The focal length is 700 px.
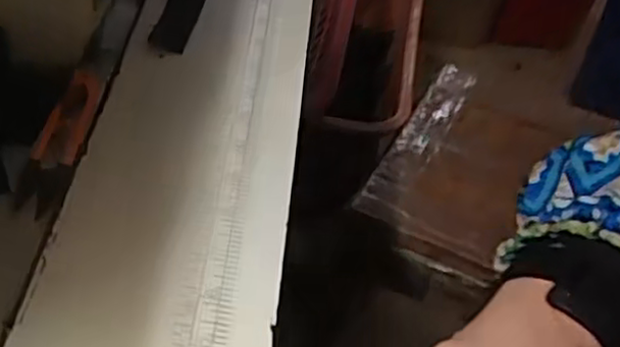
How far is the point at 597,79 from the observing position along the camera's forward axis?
1647 mm

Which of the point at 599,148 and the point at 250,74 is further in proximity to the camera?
the point at 250,74

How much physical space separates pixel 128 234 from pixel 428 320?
0.531m

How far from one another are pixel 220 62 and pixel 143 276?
17.5 centimetres

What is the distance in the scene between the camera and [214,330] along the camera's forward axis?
29.5 centimetres

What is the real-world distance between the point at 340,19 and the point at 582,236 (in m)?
0.648

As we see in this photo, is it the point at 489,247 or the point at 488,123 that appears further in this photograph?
the point at 488,123

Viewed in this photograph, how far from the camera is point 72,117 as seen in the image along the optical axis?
36.2cm

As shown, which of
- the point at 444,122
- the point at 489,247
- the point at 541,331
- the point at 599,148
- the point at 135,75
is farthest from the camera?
the point at 444,122

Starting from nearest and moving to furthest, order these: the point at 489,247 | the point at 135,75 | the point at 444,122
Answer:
the point at 135,75
the point at 489,247
the point at 444,122

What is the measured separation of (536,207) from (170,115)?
8.87 inches

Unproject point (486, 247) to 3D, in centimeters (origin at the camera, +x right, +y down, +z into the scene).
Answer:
(16.0, 7.1, 70.1)

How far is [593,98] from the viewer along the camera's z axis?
5.453 feet

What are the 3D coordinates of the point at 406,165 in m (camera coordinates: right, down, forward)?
(0.096, -0.007, 0.769)

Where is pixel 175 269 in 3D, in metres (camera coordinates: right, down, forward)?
(-0.100, 0.072, 0.515)

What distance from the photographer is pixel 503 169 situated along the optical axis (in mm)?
788

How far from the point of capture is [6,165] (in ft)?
1.114

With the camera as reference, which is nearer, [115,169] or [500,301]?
[500,301]

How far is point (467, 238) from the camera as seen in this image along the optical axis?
0.703 metres

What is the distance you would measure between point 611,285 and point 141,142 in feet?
0.944

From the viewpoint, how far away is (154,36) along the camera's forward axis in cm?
43.1

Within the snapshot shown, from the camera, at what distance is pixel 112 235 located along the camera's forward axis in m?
0.494

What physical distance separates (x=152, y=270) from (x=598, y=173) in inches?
11.79
